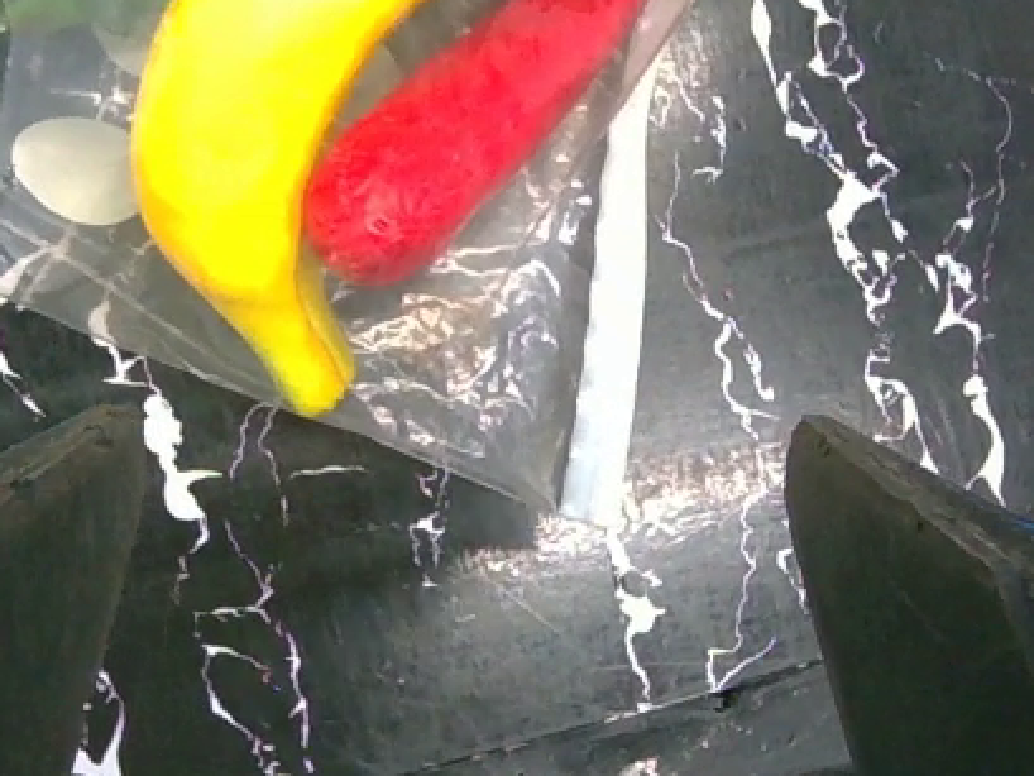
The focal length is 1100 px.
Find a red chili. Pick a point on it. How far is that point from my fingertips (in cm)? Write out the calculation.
Where the fingertips would meet: pixel (458, 441), depth ≈ 14.9 cm
Red chili: pixel (453, 130), depth ≈ 21.0 cm
Forward = object depth - fingertip depth = 21.0 - 14.9 = 6.1 cm
Right of the fingertips ≈ -0.2 cm
Down from the fingertips ≈ -5.2 cm
Straight-line distance = sqrt(forward^2 + right^2 + down^2) = sqrt(6.1^2 + (-0.2)^2 + (-5.2)^2) = 8.0 cm
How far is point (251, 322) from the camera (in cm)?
20.5
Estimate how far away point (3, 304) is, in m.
0.239
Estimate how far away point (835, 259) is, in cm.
26.6
